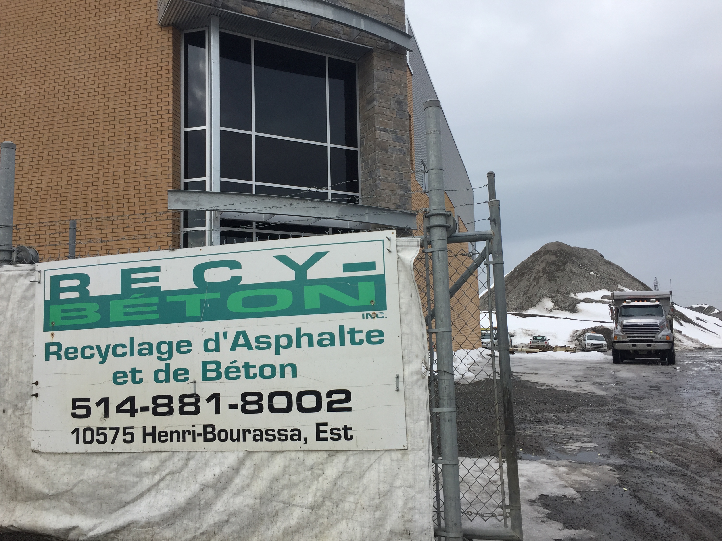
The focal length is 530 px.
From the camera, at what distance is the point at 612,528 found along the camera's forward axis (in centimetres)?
449

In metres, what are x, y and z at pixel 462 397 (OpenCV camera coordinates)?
(2.41, 3.01, 12.69)

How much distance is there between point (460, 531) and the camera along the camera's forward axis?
10.7 feet

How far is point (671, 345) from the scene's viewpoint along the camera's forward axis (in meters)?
24.4

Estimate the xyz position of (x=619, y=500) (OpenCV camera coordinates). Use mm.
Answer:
(2534, 2261, 5246)

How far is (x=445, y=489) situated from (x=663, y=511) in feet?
9.72

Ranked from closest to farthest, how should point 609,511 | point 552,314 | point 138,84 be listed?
point 609,511, point 138,84, point 552,314

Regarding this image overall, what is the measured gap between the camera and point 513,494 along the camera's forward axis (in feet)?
11.1

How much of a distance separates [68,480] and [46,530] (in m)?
0.39

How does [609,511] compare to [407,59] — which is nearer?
[609,511]

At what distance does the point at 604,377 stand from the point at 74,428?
18208mm

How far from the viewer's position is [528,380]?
17312mm

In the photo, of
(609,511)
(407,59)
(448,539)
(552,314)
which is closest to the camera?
(448,539)

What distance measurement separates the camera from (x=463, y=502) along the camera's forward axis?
16.5ft

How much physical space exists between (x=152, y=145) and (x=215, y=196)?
2.26 metres

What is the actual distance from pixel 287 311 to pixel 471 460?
4.36 meters

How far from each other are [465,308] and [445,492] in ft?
3.77

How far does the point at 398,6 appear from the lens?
45.7 ft

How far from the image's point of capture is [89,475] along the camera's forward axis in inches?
147

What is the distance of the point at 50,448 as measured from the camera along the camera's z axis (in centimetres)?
381

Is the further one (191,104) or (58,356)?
(191,104)

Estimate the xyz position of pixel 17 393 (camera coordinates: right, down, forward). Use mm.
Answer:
(-2537, 905, 3945)

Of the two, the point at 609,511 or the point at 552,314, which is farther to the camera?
the point at 552,314
